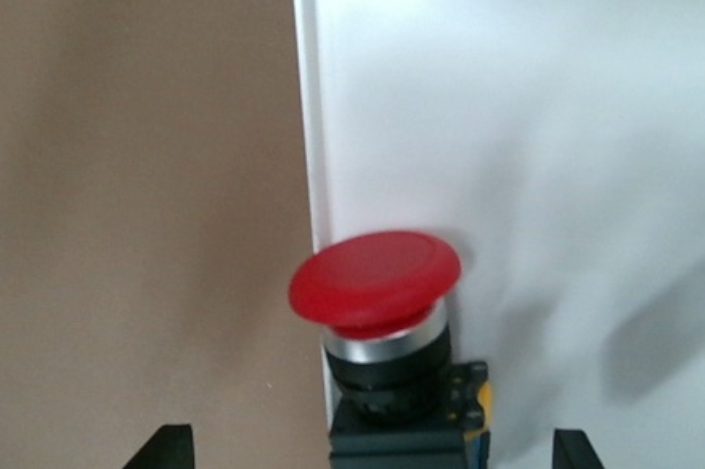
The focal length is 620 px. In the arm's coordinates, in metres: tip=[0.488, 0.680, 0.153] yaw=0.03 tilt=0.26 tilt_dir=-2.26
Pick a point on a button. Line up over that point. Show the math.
Button: at (384, 376)
Going straight down, the gripper lands at: (379, 445)
Offset right in the picture ≈ 0.004 m
Offset up in the picture ≈ 0.026 m
Picture right, in the arm's axes = (cos(yaw), sin(yaw)) = (cos(0.03), sin(0.03)) = (1.000, 0.030)
Picture up, in the arm's axes = (-sin(yaw), cos(yaw)) = (-0.030, 1.000)
Move = offset right · picture right + offset up · picture up = 0.004 · (1.000, 0.030) + 0.026 · (-0.030, 1.000) = (0.003, 0.026) m
Goal = tip + move = (0.488, 0.680) + (0.003, 0.026) = (0.491, 0.706) m
Length of the move = √(0.003² + 0.026²) = 0.026 m
Lined up before moving (within 0.02 m)? 0.026 ≥ 0.02, so no
